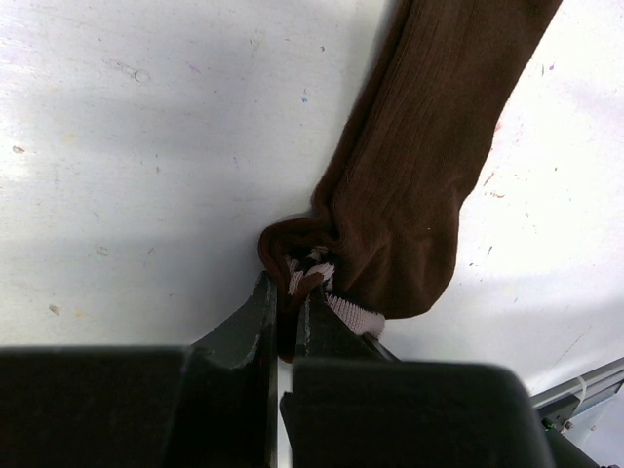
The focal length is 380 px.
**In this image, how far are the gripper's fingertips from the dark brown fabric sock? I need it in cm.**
7.4

